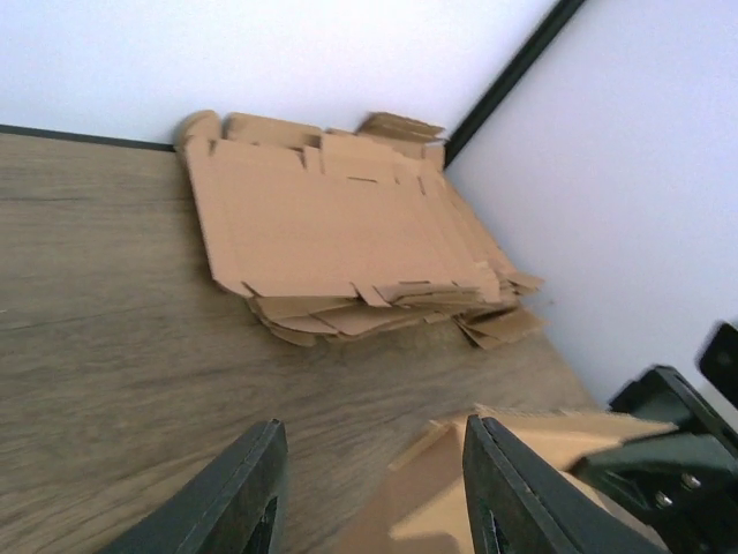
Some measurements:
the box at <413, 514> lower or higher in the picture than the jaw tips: lower
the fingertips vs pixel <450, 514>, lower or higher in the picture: higher
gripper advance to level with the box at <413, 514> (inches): 2
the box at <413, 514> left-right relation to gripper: right
